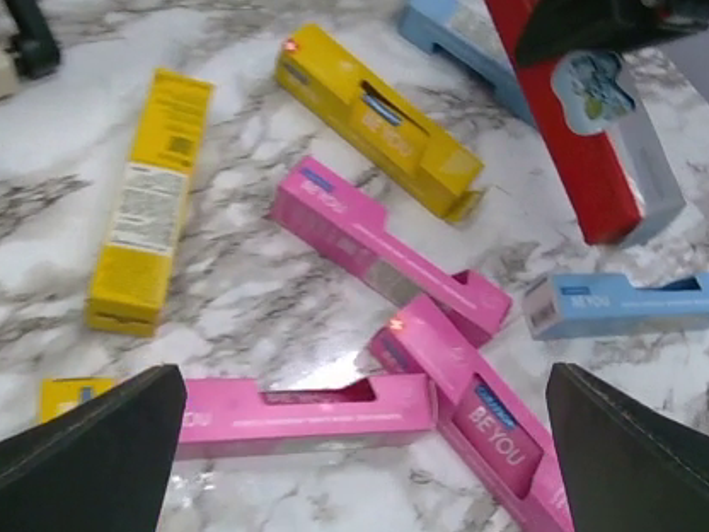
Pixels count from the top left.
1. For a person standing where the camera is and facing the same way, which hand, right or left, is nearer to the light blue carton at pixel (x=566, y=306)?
right
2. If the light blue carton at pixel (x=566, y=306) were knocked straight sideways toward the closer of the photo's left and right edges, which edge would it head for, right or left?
right
